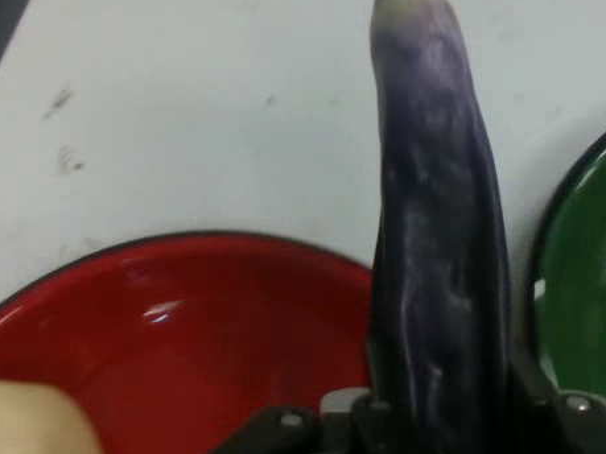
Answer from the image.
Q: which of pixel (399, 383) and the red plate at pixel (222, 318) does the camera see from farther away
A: red plate at pixel (222, 318)
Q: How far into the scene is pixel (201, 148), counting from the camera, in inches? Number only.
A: 14.4
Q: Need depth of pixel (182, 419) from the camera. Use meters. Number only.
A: 0.308
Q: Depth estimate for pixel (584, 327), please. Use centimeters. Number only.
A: 29.2
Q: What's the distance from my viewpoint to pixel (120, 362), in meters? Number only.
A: 0.320
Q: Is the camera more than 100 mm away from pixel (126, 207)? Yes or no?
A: Yes.
